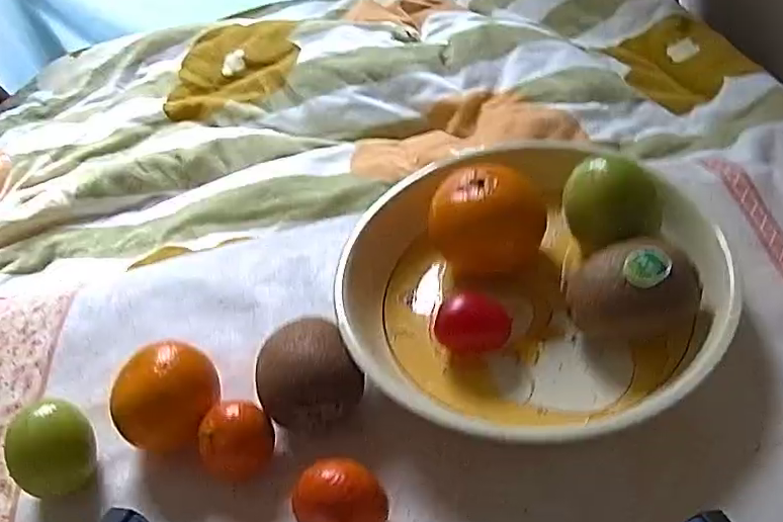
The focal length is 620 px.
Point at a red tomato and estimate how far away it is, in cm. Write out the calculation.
Position in the image: (469, 322)
Edge pixels: (433, 322), (511, 322)
Size in the image = 511 - 433 = 78 px
Actual size ≈ 3.6 cm
Distance from the camera = focal length × actual size / size in the image = 620 × 3.6 / 78 = 28.6 cm
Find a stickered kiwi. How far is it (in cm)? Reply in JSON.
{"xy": [631, 289], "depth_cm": 26.2}
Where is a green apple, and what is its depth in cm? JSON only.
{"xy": [611, 200], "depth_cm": 29.0}
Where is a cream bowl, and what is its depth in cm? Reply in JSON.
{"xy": [715, 296], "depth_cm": 27.2}
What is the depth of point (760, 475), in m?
0.236
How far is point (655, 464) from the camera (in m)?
0.252
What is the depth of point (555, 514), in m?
0.247
